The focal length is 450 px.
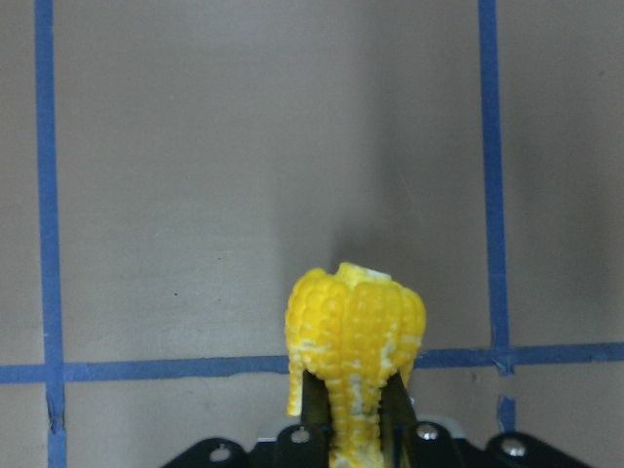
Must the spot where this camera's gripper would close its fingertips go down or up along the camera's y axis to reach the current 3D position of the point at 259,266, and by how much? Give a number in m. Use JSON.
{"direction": "up", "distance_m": 0.041}

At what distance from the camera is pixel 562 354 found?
0.242 meters

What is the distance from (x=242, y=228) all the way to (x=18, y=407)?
15.1 cm

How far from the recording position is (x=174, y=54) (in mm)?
242

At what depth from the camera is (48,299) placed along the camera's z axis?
23.8 centimetres

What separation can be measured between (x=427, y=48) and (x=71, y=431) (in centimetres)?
27.8

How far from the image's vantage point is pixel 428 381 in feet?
0.789

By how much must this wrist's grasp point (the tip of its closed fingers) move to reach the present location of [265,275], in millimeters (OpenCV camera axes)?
(-38, -36, 80)

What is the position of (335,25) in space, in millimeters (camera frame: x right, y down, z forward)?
(11, -113, 243)

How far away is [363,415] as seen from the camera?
14.3cm

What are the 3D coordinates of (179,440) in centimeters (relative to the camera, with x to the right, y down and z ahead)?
(-7.1, 10.8, 23.8)

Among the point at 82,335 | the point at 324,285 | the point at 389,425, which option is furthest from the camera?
the point at 82,335

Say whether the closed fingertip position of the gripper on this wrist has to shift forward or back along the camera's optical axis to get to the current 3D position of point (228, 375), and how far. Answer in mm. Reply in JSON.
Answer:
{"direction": "forward", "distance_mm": 79}

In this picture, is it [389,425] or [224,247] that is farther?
[224,247]

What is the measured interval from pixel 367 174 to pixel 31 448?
230 millimetres

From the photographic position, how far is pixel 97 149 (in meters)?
0.240

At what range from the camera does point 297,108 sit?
0.242 meters

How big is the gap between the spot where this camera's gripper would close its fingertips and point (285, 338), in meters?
0.085

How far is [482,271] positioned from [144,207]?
0.600 ft

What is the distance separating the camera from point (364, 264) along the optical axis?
242mm

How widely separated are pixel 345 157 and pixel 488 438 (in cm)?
16.3

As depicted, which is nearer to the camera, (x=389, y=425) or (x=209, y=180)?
(x=389, y=425)

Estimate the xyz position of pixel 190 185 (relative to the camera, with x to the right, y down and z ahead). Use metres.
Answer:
(-0.066, -0.027, 0.241)

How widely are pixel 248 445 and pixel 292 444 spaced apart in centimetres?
1.2

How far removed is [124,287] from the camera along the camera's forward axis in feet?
0.785

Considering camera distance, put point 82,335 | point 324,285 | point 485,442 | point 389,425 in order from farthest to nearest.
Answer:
point 82,335
point 324,285
point 389,425
point 485,442

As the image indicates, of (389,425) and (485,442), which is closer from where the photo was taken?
(485,442)
